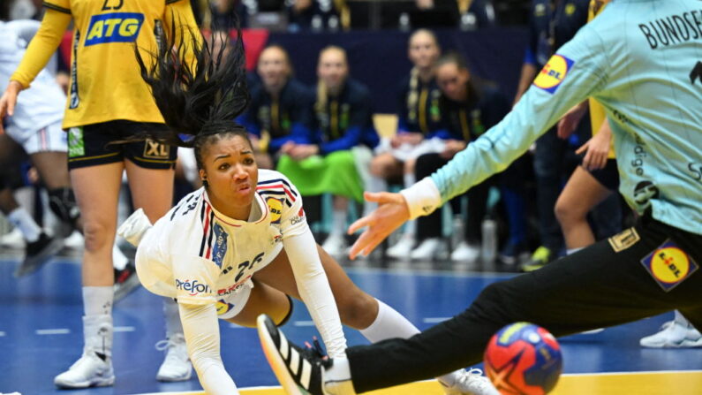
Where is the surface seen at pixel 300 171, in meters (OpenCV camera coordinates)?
(-0.47, -0.24, 17.03)

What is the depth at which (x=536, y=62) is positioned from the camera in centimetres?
1373

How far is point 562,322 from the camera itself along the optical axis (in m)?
5.82

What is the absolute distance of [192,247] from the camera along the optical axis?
678 centimetres

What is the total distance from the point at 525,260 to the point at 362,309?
8498mm

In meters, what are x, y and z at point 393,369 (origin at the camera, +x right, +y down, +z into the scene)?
(0.13, 0.55, 5.83)

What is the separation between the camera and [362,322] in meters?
7.53

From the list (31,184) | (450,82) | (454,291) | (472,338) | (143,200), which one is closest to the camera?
(472,338)

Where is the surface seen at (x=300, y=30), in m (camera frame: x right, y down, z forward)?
(-0.52, -1.74, 19.13)

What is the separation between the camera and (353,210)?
706 inches

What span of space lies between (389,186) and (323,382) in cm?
1085

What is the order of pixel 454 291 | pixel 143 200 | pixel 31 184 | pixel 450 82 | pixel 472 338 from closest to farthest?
1. pixel 472 338
2. pixel 143 200
3. pixel 454 291
4. pixel 450 82
5. pixel 31 184

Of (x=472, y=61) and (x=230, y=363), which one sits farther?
(x=472, y=61)

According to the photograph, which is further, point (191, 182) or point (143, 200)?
point (191, 182)

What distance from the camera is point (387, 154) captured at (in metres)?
16.6

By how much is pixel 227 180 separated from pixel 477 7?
39.8ft

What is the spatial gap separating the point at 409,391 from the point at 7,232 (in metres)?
11.8

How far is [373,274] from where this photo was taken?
14.8 meters

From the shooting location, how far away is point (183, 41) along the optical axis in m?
7.82

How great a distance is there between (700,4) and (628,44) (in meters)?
0.34

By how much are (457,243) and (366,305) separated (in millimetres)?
9851

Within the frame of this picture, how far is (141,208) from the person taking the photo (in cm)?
853

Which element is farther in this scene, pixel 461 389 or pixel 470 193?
pixel 470 193
